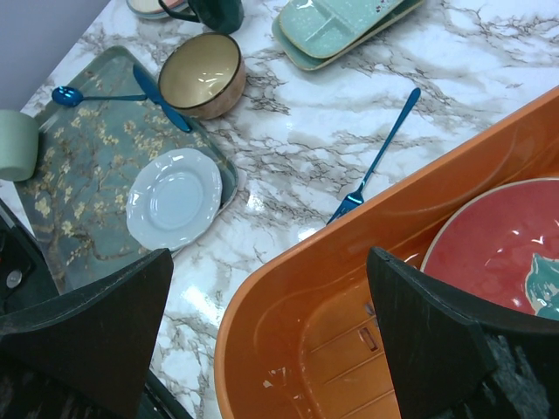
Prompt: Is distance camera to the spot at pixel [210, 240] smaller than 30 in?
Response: Yep.

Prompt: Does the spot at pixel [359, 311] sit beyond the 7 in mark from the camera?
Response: Yep.

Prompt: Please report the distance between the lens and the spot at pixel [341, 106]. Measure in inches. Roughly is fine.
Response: Approx. 18 in.

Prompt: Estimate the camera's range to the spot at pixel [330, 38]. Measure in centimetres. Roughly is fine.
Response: Approx. 48 cm.

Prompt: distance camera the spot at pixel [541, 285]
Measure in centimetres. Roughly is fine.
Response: Approx. 28 cm.

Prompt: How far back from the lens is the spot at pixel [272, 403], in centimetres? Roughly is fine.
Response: Approx. 26 cm.

